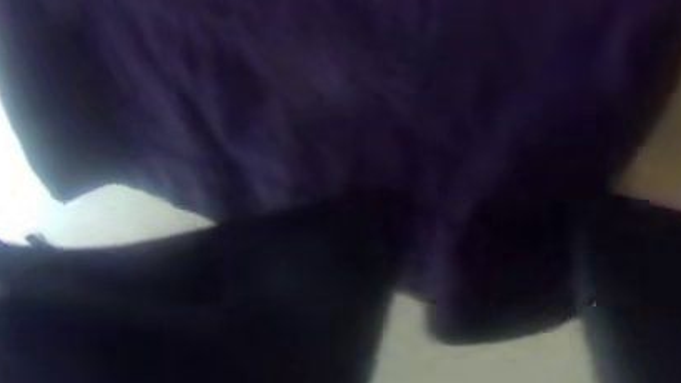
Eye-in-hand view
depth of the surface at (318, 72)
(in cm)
10.8 cm

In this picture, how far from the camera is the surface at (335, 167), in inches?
4.9 in

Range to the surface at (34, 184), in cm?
25.8 cm

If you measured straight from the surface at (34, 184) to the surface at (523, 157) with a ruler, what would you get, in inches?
9.7 in

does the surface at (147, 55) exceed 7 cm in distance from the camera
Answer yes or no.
yes

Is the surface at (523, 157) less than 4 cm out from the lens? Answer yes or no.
no

